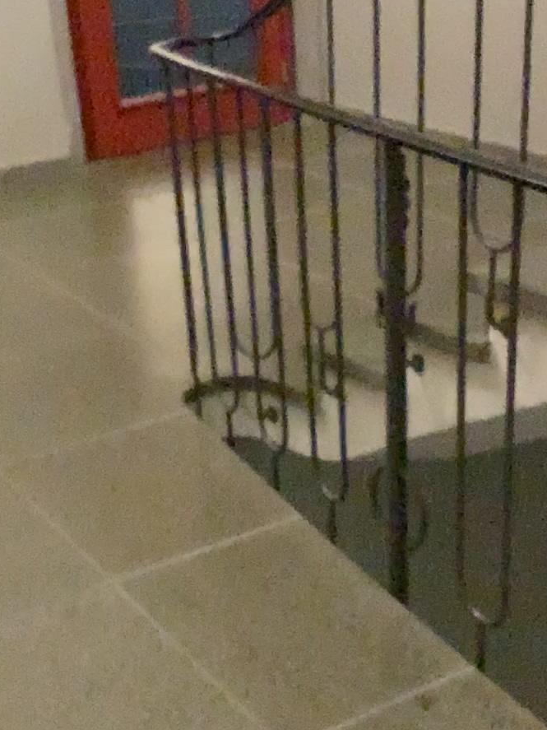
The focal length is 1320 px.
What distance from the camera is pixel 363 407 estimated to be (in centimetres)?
317

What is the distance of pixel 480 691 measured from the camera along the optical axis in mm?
2297

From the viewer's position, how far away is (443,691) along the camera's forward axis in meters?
2.30

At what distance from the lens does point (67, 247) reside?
195 inches

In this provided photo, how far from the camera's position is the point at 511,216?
7.44 ft

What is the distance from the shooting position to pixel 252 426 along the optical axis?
331 centimetres

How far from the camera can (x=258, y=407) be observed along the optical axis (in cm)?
340

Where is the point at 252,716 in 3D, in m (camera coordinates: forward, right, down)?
(2.28, -0.04, 0.62)

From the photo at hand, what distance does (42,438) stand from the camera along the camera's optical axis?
3373 mm

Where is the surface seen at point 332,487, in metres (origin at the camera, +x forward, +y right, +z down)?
(2.98, 0.13, 0.28)

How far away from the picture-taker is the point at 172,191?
3.44 metres
